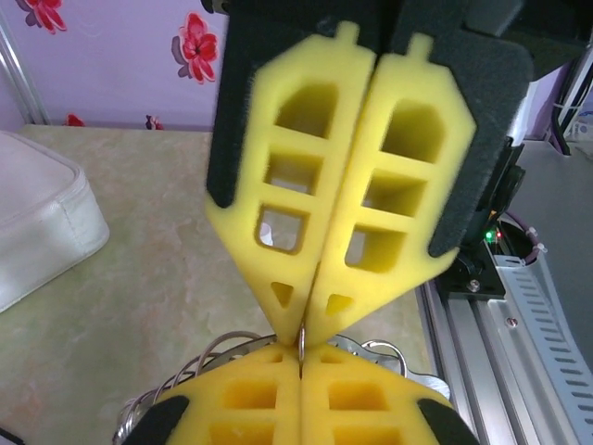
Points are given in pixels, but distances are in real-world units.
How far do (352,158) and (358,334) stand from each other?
1.051 feet

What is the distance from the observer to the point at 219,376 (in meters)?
0.072

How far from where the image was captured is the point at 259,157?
6.8 cm

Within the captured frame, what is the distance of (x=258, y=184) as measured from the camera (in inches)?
2.74

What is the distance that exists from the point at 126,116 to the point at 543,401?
2.671ft

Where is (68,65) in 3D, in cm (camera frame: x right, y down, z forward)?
(-44.1, -30.3, 69.6)

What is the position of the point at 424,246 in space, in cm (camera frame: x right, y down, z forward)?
(2.6, 0.5, 7.3)

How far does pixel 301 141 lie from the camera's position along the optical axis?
6.7cm

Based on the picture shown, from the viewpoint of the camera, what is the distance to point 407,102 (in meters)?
0.065

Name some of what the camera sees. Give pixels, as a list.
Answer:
- keyring (301, 338)

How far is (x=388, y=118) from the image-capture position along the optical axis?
6.5 centimetres

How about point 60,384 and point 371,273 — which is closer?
point 371,273

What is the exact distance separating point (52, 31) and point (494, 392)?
0.865 m

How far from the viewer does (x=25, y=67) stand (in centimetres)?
70.3

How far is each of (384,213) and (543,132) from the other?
0.778 meters

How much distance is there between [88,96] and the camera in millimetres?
734

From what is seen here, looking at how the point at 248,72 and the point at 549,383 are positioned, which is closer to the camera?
the point at 248,72

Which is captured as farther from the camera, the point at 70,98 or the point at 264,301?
the point at 70,98
